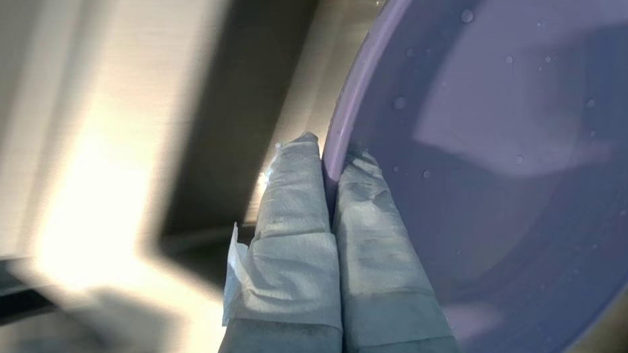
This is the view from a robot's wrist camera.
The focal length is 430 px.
The camera sees the surface at (x=283, y=45) at a depth of 55 centimetres.
From the lens, the surface at (x=118, y=148) is about 49 centimetres away.
The segment joining the surface at (x=118, y=148) and the surface at (x=95, y=309) has a length of 20 centimetres.
The picture puts the surface at (x=232, y=178) at a depth of 55 centimetres.
The surface at (x=132, y=165) is at a depth of 48 centimetres.
The distance between the lens and the surface at (x=618, y=320) is 49 centimetres.
